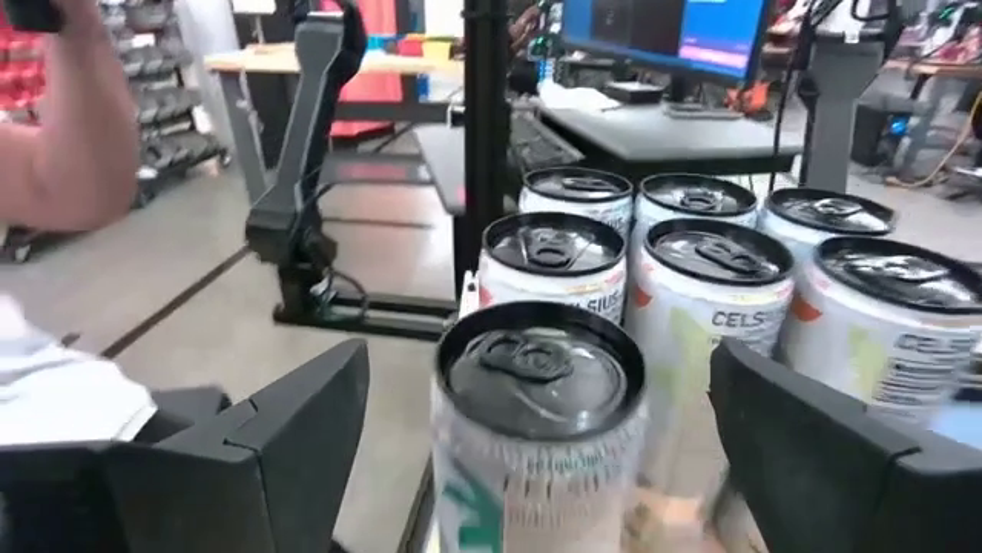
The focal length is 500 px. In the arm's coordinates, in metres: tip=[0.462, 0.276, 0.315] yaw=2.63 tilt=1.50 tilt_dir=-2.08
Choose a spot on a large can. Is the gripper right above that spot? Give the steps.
Large can: at (537, 415)
Going straight down, the gripper lands at: (543, 404)
Error right in the image ≈ -0.002 m
Error up in the image ≈ -0.003 m
Image right, in the arm's axes = (cos(yaw), sin(yaw)) = (cos(2.63), sin(2.63)) = (-0.872, 0.490)
Image up, in the arm's axes = (-sin(yaw), cos(yaw)) = (-0.490, -0.872)
Move = error right · image right + error up · image up = -0.002 · (-0.872, 0.490) + (-0.003) · (-0.490, -0.872) = (0.003, 0.002) m
Goal = tip + move = (0.462, 0.276) + (0.003, 0.002) = (0.465, 0.278) m
Distance to move = √(0.003² + 0.002²) = 0.004 m
Lined up (within 0.02 m)? 0.004 < 0.02, so yes
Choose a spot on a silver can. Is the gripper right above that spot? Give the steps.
Silver can: at (711, 269)
Going straight down, the gripper lands at: (543, 404)
Error right in the image ≈ 0.063 m
Error up in the image ≈ 0.065 m
Image right, in the arm's axes = (cos(yaw), sin(yaw)) = (cos(2.63), sin(2.63)) = (-0.872, 0.490)
Image up, in the arm's axes = (-sin(yaw), cos(yaw)) = (-0.490, -0.872)
Move = error right · image right + error up · image up = 0.063 · (-0.872, 0.490) + 0.065 · (-0.490, -0.872) = (-0.087, -0.026) m
Goal = tip + move = (0.462, 0.276) + (-0.087, -0.026) = (0.375, 0.250) m
Distance to move = √((-0.087)² + (-0.026)²) = 0.091 m
Lined up (within 0.02 m)? 0.091 ≥ 0.02, so no
